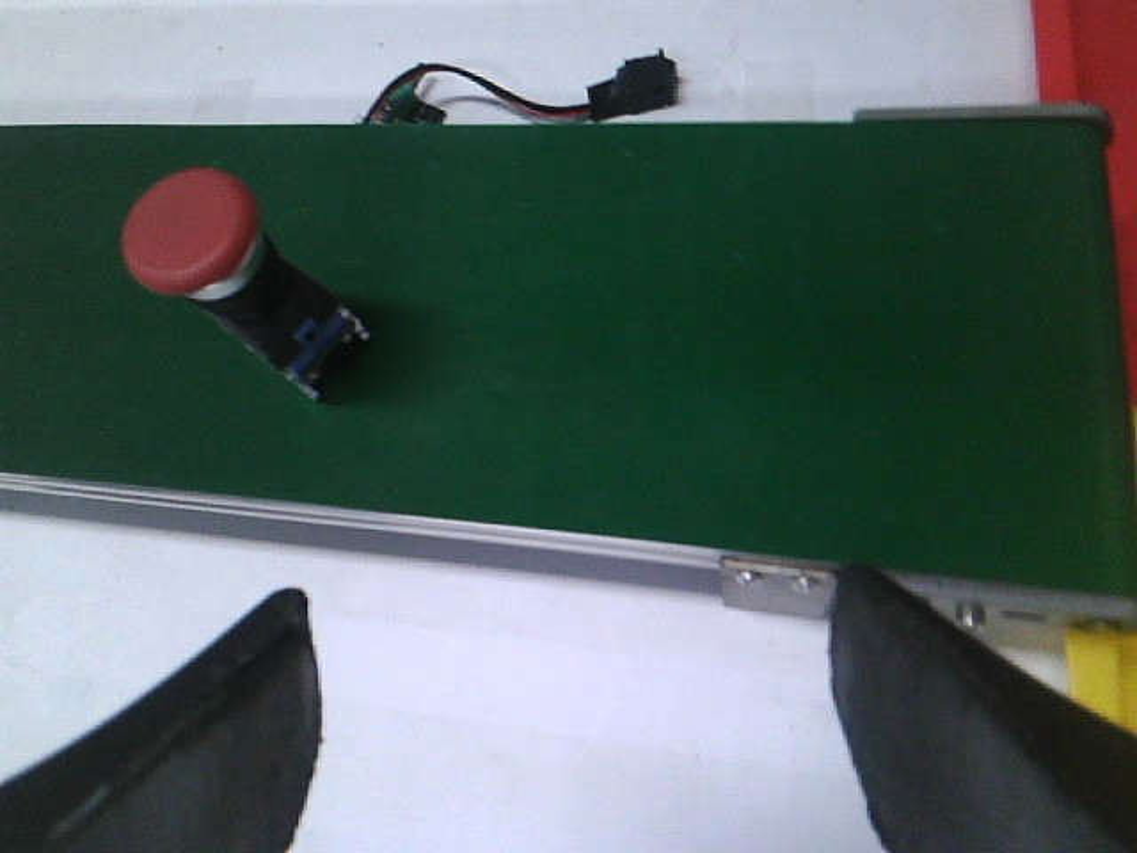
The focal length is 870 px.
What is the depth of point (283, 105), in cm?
44.6
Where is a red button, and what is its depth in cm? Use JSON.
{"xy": [190, 230], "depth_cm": 22.9}
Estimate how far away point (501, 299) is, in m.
0.297
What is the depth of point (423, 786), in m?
0.311
